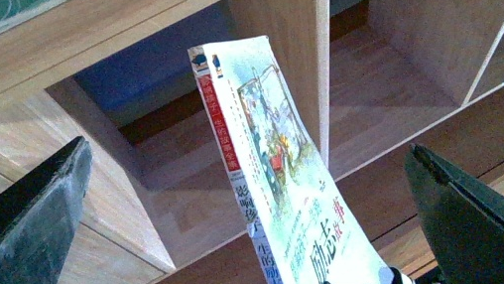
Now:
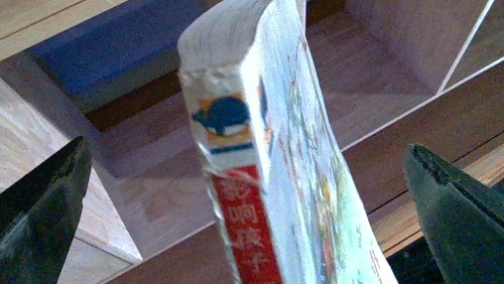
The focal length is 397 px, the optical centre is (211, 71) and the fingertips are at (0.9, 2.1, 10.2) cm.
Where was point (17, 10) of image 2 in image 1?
[82, 34]
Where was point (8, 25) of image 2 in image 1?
[73, 47]
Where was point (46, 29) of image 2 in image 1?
[103, 50]
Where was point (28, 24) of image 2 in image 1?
[89, 46]
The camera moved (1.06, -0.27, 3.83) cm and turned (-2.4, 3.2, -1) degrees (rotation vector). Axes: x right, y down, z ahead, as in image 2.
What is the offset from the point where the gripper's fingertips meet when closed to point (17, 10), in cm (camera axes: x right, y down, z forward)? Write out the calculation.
Match in image 1: (82, 34)
Lens distortion: small
Without the rotation = (82, 34) rotated by (2.4, -3.2, 1) degrees = (57, 14)
Shift in x = 57 − 17 = 40 px
Pixels from centre = 57 − 211 = -154 px
Depth = (focal length × move right − pixels from centre × move ahead) / shift = (397 × 1.06 − (-154) × 3.83) / 40 = (420.82 − (-589.82)) / 40 = 1010.64 / 40 = 25.3 cm
Right of the camera = (x − centre x) × depth / focal length = (17 − 211) × 25.3 / 397 = -12.4 cm
Down from the camera = (y − centre y) × depth / focal length = (10 − 71) × 25.3 / 397 = -3.9 cm
Offset = (right, down, depth) − fingertips = (-12.4, -3.9, 25.3) − (0.9, 2.1, 10.2) = (-13.3, -6.0, 15.1) cm
Would the fingertips close on that exact spot? no
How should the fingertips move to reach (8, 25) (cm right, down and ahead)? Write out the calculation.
Match in image 1: (73, 47)
Lens distortion: small
Without the rotation = (73, 47) rotated by (2.4, -3.2, 1) degrees = (48, 27)
Shift in x = 48 − 8 = 40 px
Pixels from centre = 48 − 211 = -163 px
Depth = (focal length × move right − pixels from centre × move ahead) / shift = (397 × 1.06 − (-163) × 3.83) / 40 = (420.82 − (-624.29)) / 40 = 1045.11 / 40 = 26.1 cm
Right of the camera = (x − centre x) × depth / focal length = (8 − 211) × 26.1 / 397 = -13.3 cm
Down from the camera = (y − centre y) × depth / focal length = (25 − 71) × 26.1 / 397 = -3.0 cm
Offset = (right, down, depth) − fingertips = (-13.3, -3.0, 26.1) − (0.9, 2.1, 10.2) = (-14.2, -5.1, 15.9) cm
Would the fingertips close on that exact spot? no
